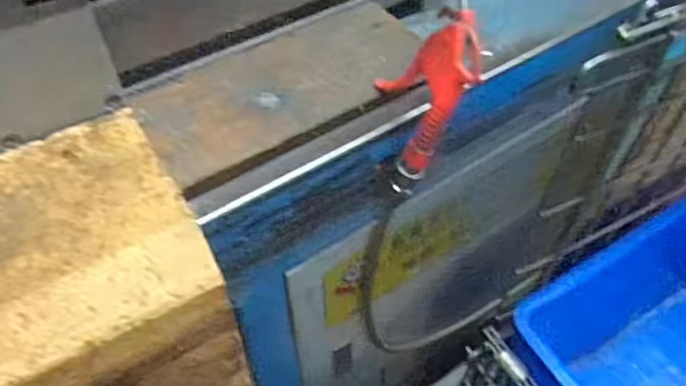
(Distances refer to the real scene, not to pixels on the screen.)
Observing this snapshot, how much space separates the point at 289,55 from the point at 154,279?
0.814 ft

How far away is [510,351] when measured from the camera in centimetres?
67.8

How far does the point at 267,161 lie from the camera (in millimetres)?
448

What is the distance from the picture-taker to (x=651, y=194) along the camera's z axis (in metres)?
0.73

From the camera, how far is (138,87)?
19.32 inches

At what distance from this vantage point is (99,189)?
41.9 cm

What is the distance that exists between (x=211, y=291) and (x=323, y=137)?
0.15 m

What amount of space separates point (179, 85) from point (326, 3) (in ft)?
0.58

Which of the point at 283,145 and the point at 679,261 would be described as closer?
the point at 283,145

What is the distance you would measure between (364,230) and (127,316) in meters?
0.23

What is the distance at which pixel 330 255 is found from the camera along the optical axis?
0.53 m

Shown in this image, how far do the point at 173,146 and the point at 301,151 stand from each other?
0.10 metres

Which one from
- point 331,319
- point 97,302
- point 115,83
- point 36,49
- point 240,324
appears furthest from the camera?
point 331,319

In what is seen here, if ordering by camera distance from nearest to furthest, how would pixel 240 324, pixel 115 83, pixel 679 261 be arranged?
pixel 115 83
pixel 240 324
pixel 679 261

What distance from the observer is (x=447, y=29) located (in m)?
0.41

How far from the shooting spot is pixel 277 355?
60.7 centimetres

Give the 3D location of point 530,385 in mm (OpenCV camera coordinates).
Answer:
(210, 215, 654)

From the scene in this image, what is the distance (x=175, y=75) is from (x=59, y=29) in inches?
4.51

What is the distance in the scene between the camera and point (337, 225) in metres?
0.50

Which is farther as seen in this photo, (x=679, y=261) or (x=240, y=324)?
(x=679, y=261)

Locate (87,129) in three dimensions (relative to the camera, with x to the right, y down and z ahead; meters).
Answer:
(-0.201, -0.051, 0.452)

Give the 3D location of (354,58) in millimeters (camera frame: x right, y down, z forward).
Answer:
(10, -128, 537)

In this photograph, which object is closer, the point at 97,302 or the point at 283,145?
the point at 97,302
